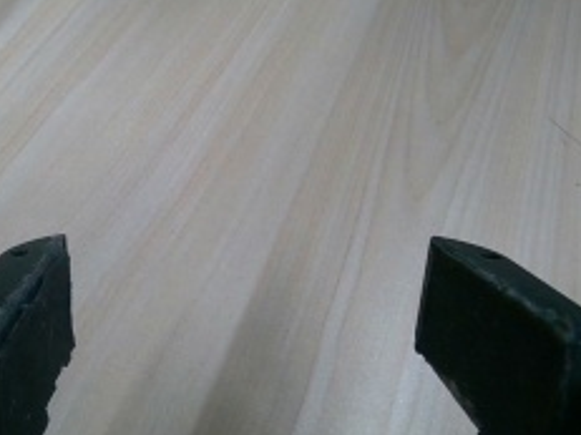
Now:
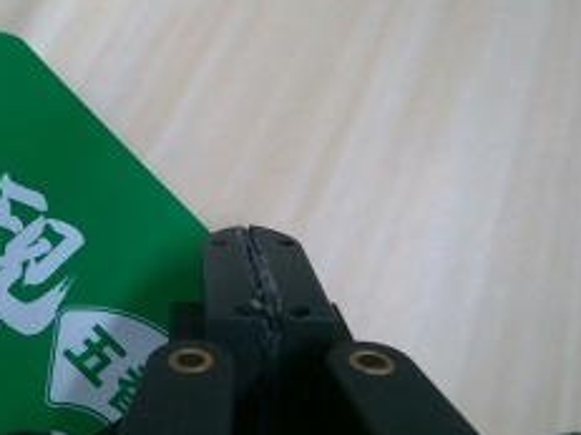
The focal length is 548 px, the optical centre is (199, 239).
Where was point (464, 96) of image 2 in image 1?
[307, 59]
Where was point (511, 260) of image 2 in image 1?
[333, 152]
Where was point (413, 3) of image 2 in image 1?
[276, 7]
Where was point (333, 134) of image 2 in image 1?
[211, 76]
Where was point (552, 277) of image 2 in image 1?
[361, 163]
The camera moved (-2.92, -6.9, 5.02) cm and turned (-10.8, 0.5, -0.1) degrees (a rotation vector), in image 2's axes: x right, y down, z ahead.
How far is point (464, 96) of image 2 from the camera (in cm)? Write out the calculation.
Match in image 1: (307, 59)
Lens distortion: small
Corrected for the turn = (307, 59) rotated by (10.8, -0.5, 0.1) degrees = (312, -64)
Shift in y = -64 - 96 = -160 px
Pixels from centre = -64 - 239 = -303 px
Depth = (focal length * move down - pixels from centre * move ahead) / shift = (548 * (-6.9) - (-303) * 5.02) / (-160) = (-3781.2 - (-1521.06)) / (-160) = -2260.14 / (-160) = 14.1 cm
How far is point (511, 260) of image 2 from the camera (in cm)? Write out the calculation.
Match in image 1: (333, 152)
Lens distortion: small
Corrected for the turn = (333, 152) rotated by (10.8, -0.5, 0.1) degrees = (335, 42)
Shift in y = 42 - 260 = -218 px
Pixels from centre = 42 - 239 = -197 px
Depth = (focal length * move down - pixels from centre * move ahead) / shift = (548 * (-6.9) - (-197) * 5.02) / (-218) = (-3781.2 - (-988.94)) / (-218) = -2792.26 / (-218) = 12.8 cm
